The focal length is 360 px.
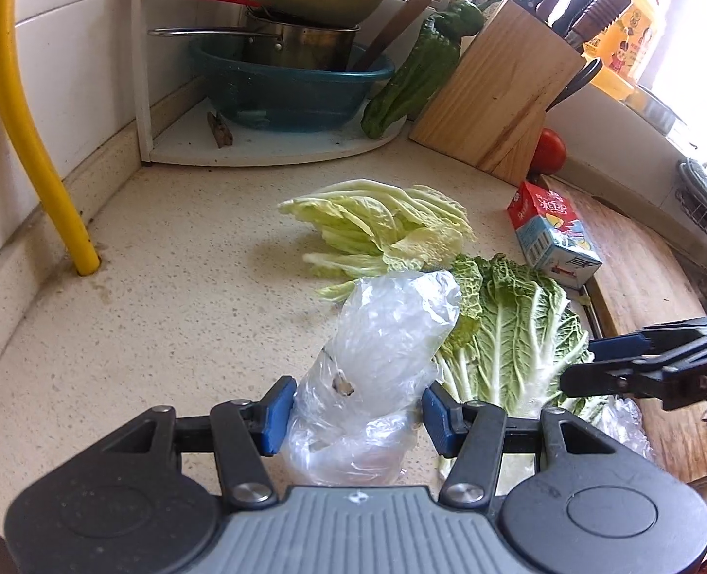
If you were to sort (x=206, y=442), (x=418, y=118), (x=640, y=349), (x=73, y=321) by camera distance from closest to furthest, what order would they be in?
(x=206, y=442)
(x=73, y=321)
(x=640, y=349)
(x=418, y=118)

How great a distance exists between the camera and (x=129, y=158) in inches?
10.18

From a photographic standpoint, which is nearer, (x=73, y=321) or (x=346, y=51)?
(x=73, y=321)

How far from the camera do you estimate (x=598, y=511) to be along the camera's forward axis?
46mm

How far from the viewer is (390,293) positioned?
0.140 m

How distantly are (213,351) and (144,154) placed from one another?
208mm

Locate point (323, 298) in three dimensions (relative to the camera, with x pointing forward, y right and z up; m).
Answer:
(0.227, -0.018, -0.007)

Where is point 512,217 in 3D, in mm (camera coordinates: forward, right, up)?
(355, 166, 74)

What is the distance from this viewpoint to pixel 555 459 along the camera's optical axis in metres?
0.064

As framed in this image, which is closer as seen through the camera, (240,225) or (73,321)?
(73,321)

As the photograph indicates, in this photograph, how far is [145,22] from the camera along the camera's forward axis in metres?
0.187

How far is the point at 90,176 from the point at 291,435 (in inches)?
9.50

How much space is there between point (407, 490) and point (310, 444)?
0.206 ft

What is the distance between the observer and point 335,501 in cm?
5.9

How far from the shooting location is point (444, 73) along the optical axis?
335mm

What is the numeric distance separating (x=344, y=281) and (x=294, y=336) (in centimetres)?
5.5

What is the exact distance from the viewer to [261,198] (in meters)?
0.283
